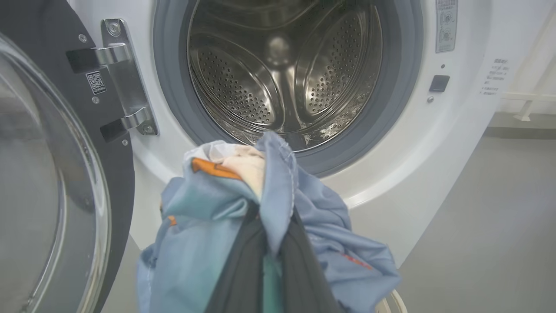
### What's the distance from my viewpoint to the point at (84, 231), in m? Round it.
0.20 m.

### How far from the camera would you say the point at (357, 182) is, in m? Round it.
0.38 m.

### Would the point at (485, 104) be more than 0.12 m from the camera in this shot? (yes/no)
Yes.

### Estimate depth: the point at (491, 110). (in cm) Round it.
29 cm.

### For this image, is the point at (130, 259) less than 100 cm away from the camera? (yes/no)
Yes.

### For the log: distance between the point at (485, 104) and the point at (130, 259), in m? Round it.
0.76 m.

